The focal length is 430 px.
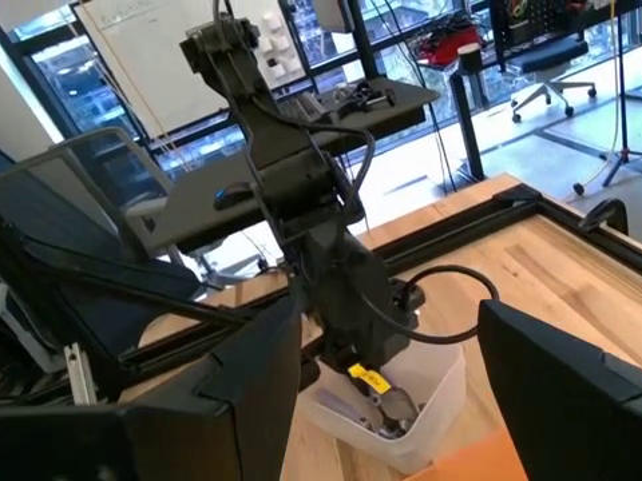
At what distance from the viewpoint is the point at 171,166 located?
10.432 ft

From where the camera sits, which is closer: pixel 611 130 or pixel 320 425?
pixel 320 425

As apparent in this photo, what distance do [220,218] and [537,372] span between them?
1021 mm

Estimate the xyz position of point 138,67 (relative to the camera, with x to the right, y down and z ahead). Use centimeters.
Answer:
(-115.5, -110.5, 285.9)

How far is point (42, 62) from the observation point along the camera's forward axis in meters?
3.20

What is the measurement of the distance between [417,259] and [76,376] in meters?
0.53

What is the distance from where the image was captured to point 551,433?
0.07 meters

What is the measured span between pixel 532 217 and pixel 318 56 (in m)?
2.81

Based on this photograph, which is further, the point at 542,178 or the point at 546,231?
the point at 542,178

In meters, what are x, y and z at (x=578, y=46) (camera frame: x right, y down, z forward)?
(1.852, -1.402, 2.936)

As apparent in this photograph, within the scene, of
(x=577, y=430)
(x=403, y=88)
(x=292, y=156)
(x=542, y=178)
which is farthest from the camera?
(x=542, y=178)

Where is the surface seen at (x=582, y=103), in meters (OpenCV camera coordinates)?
(2.021, -1.061, 3.157)

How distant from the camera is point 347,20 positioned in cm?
99.1

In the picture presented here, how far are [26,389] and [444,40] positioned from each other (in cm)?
312.7

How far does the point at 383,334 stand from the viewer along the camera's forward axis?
1.233 feet

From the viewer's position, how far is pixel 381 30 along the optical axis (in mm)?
3183

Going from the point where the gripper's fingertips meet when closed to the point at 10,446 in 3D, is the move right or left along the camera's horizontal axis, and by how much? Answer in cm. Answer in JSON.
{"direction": "left", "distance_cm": 4.6}

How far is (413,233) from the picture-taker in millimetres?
744

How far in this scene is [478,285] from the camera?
0.59m

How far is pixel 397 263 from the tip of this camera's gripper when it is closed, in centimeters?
59.1

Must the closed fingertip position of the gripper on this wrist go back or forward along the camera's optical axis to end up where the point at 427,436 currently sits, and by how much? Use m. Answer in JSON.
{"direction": "forward", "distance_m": 0.281}

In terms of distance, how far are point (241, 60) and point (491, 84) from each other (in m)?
3.48

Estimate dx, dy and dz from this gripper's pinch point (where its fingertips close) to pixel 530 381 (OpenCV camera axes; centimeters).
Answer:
(1.9, 0.8, -3.0)

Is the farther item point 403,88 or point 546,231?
point 403,88

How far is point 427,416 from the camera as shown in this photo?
0.38m

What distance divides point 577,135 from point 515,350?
322.9 cm

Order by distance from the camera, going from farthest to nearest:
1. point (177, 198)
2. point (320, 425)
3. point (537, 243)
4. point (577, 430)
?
point (177, 198)
point (537, 243)
point (320, 425)
point (577, 430)
